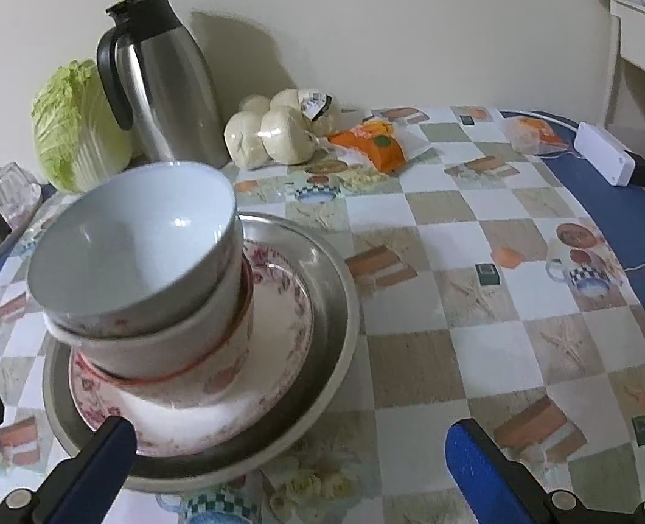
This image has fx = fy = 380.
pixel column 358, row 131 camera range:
45.1 centimetres
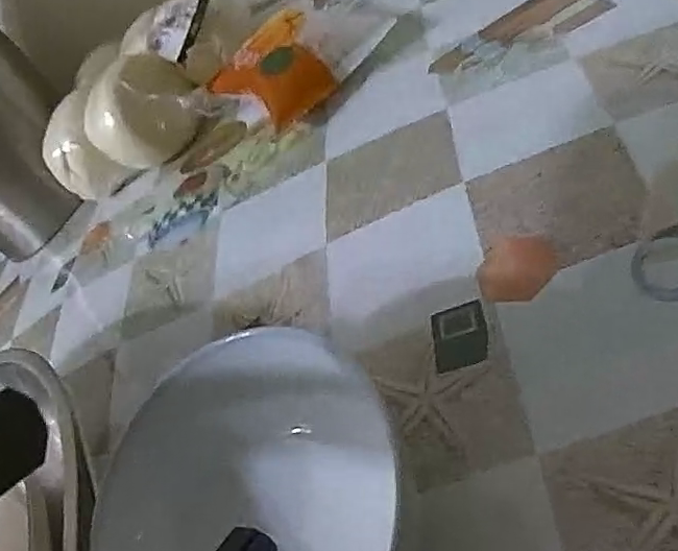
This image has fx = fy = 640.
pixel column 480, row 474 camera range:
18.9 centimetres
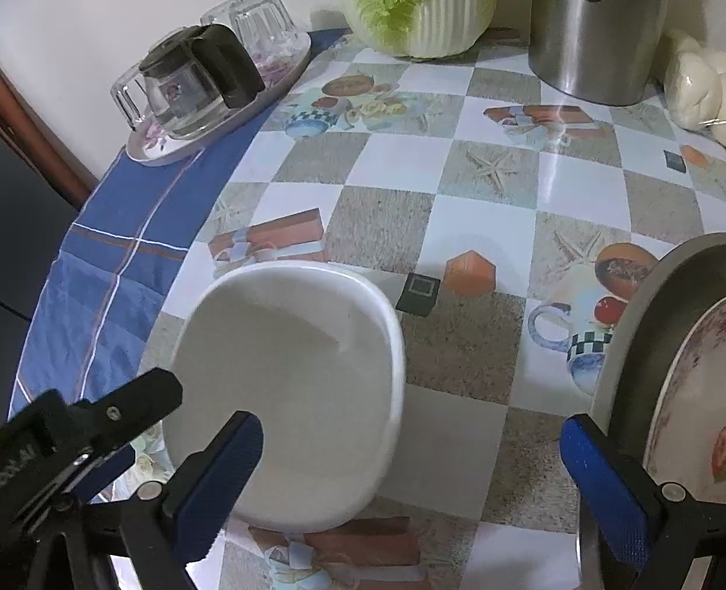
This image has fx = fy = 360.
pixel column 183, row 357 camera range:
15.2 centimetres
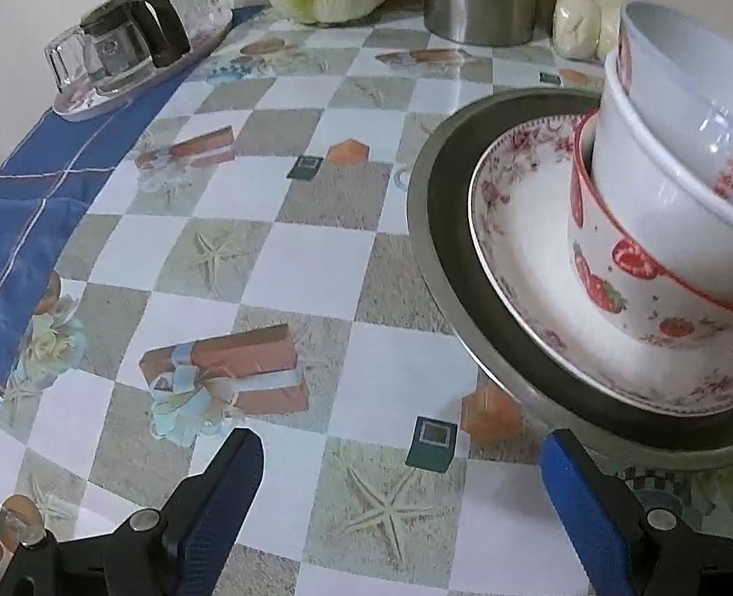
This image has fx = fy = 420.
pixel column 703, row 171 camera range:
8.2 centimetres
